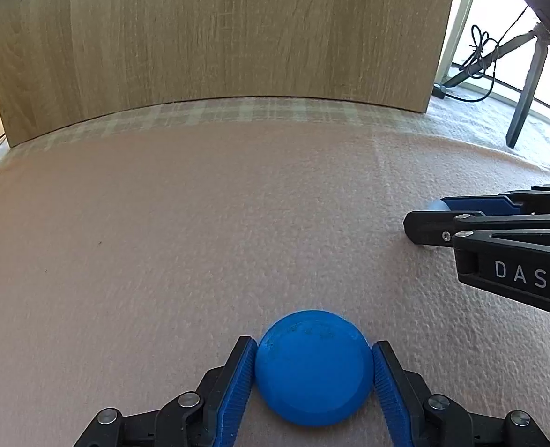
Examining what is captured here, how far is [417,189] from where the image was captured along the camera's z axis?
186 millimetres

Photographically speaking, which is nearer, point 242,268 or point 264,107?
point 242,268

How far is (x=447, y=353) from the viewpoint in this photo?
0.114m

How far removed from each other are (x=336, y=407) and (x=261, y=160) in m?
0.164

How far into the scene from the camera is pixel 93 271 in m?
0.150

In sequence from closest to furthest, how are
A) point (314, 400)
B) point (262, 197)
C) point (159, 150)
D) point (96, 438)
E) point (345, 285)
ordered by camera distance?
point (96, 438) → point (314, 400) → point (345, 285) → point (262, 197) → point (159, 150)

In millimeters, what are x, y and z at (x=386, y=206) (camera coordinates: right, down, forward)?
(70, -12, 175)

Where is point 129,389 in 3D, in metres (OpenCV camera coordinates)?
(-0.073, 0.074, 0.108)

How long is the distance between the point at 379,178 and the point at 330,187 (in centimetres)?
3.7

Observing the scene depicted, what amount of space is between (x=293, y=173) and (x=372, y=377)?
0.138 metres

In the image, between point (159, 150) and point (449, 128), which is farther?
point (449, 128)

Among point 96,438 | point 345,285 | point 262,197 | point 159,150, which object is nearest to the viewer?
point 96,438

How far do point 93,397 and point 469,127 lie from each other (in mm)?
396

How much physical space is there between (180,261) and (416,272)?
0.429 ft

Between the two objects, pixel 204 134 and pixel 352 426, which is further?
pixel 204 134

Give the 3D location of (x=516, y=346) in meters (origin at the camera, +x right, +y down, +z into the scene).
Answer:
(0.137, 0.065, 0.110)

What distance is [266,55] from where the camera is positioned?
240 millimetres

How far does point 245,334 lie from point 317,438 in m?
0.058

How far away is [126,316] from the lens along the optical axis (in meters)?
0.133

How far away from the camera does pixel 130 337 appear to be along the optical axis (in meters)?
0.125

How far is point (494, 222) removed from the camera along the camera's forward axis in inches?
3.38

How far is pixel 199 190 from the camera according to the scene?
0.612 feet

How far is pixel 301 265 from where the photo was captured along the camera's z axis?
0.488 feet
